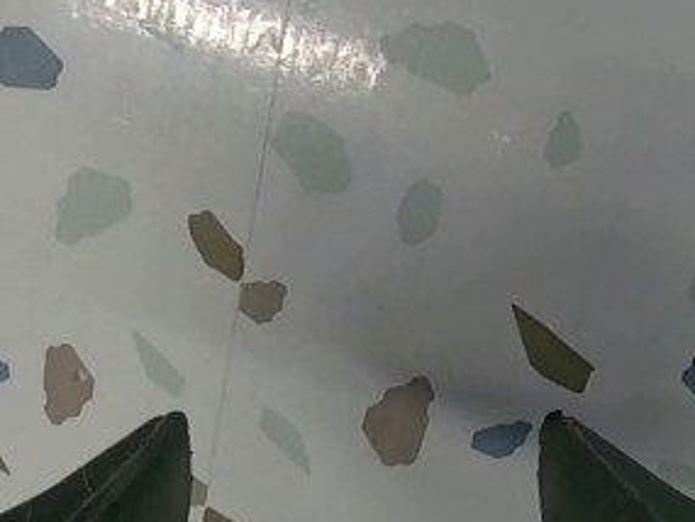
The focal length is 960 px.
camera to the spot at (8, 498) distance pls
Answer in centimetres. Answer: 21.8cm.
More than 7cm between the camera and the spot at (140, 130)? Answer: Yes.
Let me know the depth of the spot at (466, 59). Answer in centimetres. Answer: 14.5cm.
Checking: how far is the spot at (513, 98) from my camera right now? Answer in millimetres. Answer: 145mm.
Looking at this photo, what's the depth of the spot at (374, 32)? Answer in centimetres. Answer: 14.8cm.
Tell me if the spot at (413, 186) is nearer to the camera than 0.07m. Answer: No.
